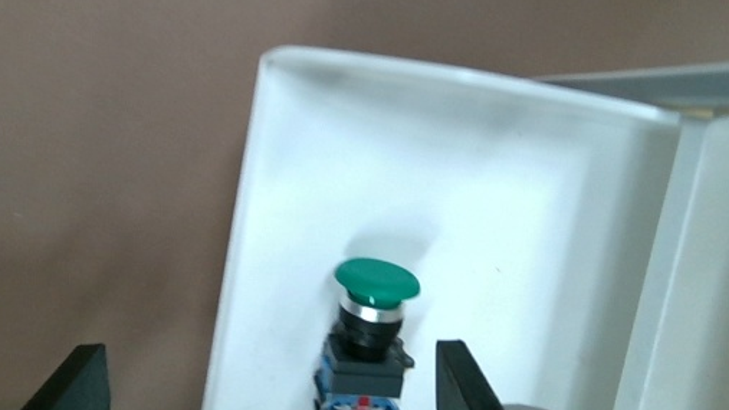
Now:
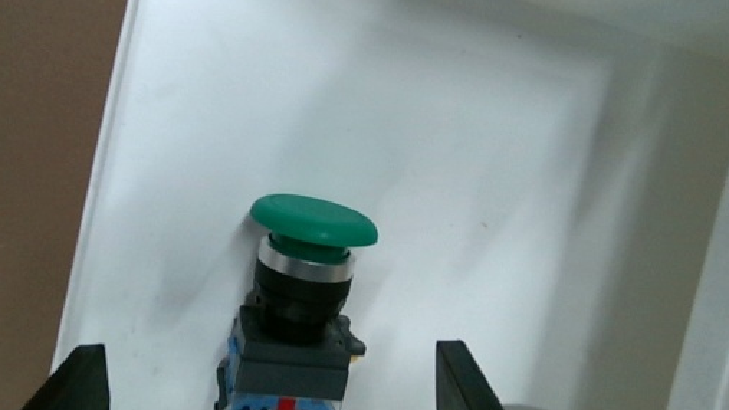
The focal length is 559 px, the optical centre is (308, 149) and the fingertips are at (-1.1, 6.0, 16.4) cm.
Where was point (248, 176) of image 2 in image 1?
[330, 248]
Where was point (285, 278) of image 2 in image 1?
[359, 320]
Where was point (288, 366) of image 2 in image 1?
[363, 376]
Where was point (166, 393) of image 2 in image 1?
[280, 393]
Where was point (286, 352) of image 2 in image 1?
[362, 367]
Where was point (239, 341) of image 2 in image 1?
[330, 360]
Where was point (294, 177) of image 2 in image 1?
[362, 246]
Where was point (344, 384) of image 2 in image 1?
[401, 387]
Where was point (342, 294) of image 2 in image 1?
[398, 328]
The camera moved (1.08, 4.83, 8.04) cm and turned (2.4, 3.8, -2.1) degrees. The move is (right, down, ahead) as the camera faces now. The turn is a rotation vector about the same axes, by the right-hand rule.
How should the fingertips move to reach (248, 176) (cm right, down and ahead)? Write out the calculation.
In image 1: (330, 248)
Lens distortion: small
Without the rotation = (330, 248) rotated by (-2.4, -3.8, 2.1) degrees = (289, 272)
Disparity in y = 272 - 176 = 96 px
Pixels from centre = 272 - 149 = 123 px
Depth = (focal length * move down - pixels from centre * move ahead) / disparity = (559 * 4.83 - 123 * 8.04) / 96 = (2699.97 - 988.92) / 96 = 1711.05 / 96 = 17.8 cm
Right of the camera = (x - centre x) * depth / focal length = (248 - 308) * 17.8 / 559 = -1.9 cm
Down from the camera = (y - centre y) * depth / focal length = (176 - 149) * 17.8 / 559 = 0.9 cm
From the fingertips = (right, down, depth) - fingertips = (-1.9, 0.9, 17.8) - (-1.1, 6.0, 16.4) = (-0.8, -5.1, 1.4) cm
Is that point where the fingertips would close? no
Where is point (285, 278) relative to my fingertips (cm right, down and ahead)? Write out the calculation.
In image 1: (359, 320)
Lens distortion: small
Without the rotation = (359, 320) rotated by (-2.4, -3.8, 2.1) degrees = (315, 346)
Disparity in y = 346 - 278 = 68 px
Pixels from centre = 346 - 149 = 197 px
Depth = (focal length * move down - pixels from centre * move ahead) / disparity = (559 * 4.83 - 197 * 8.04) / 68 = (2699.97 - 1583.88) / 68 = 1116.09 / 68 = 16.4 cm
Right of the camera = (x - centre x) * depth / focal length = (285 - 308) * 16.4 / 559 = -0.7 cm
Down from the camera = (y - centre y) * depth / focal length = (278 - 149) * 16.4 / 559 = 3.8 cm
From the fingertips = (right, down, depth) - fingertips = (-0.7, 3.8, 16.4) - (-1.1, 6.0, 16.4) = (0.4, -2.2, 0.0) cm
Is that point where the fingertips would close? no
